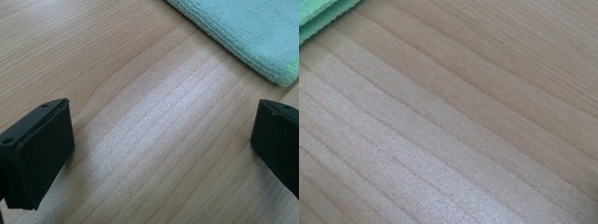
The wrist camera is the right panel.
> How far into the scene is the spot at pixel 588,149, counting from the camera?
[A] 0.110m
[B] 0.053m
A
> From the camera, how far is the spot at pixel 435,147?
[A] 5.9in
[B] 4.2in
B
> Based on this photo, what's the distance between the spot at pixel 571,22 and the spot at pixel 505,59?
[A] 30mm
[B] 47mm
A
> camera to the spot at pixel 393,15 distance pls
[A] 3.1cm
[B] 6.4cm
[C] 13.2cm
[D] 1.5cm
C
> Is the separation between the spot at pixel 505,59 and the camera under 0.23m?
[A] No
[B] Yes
B
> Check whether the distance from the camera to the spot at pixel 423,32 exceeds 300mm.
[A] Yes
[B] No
B
